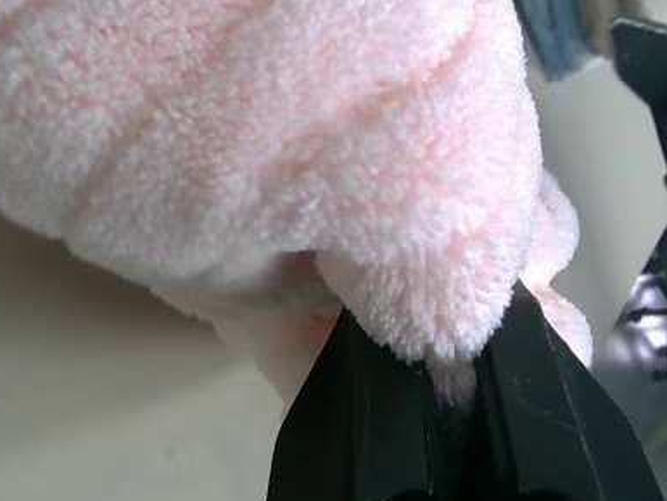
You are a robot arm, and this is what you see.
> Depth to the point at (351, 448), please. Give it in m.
About 0.062 m
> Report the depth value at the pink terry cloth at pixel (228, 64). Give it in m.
About 0.061 m
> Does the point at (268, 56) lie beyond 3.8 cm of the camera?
Yes
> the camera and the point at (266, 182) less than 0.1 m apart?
Yes
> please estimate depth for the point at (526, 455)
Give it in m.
About 0.061 m
